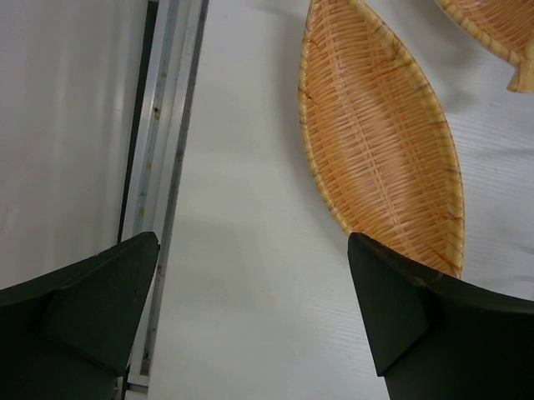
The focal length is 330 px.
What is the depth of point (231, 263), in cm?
28.5
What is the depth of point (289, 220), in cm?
28.0
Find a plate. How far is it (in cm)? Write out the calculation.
Position in the image: (379, 143)
Edges: (308, 157), (446, 123)
Apparent size = sqrt((446 - 308)^2 + (157 - 123)^2) = 142 px
Actual size ≈ 10.6 cm
Distance = focal length * actual size / apparent size = 330 * 10.6 / 142 = 24.6 cm
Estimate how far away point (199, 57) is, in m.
0.268
